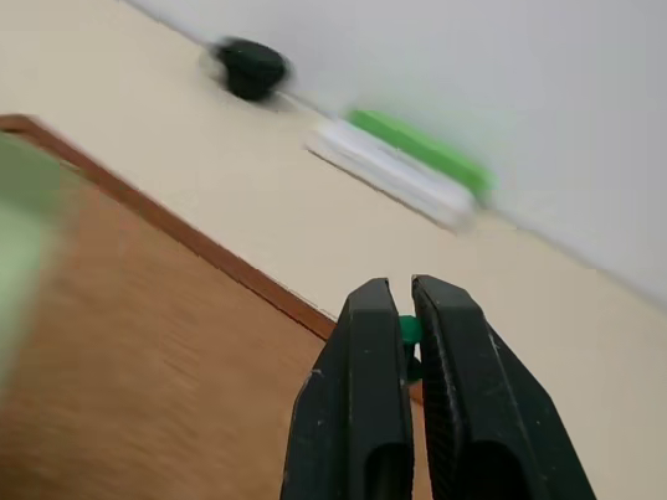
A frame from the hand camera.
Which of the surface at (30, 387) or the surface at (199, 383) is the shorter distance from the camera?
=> The surface at (30, 387).
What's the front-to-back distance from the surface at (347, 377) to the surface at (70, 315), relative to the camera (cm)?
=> 14.7 cm.
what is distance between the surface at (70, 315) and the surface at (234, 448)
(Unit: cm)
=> 9.3 cm.
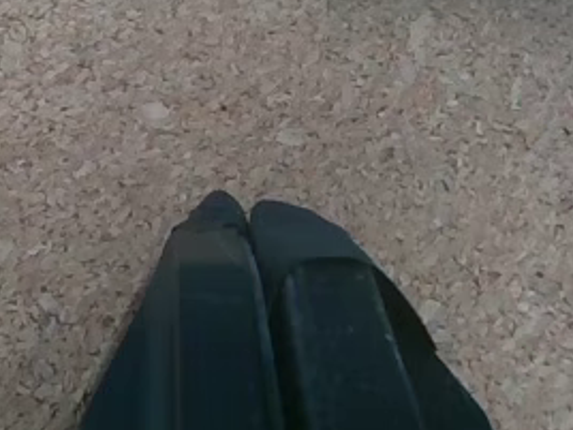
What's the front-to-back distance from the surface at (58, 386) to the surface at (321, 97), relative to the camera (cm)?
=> 3.1 cm.
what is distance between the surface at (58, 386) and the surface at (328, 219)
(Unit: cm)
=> 4.0 cm.
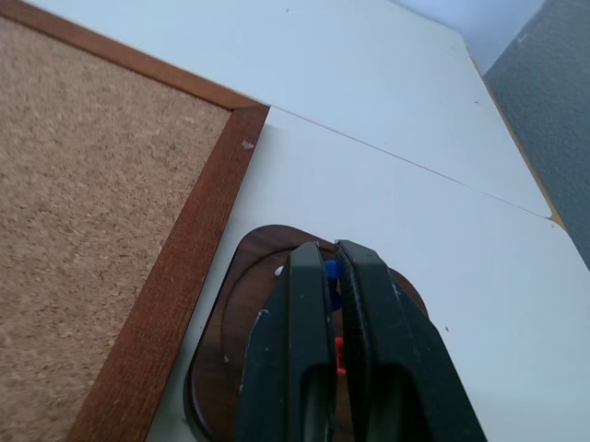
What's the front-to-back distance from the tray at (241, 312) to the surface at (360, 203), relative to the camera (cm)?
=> 8.0 cm.
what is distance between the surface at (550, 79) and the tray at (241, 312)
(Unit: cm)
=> 52.0 cm.
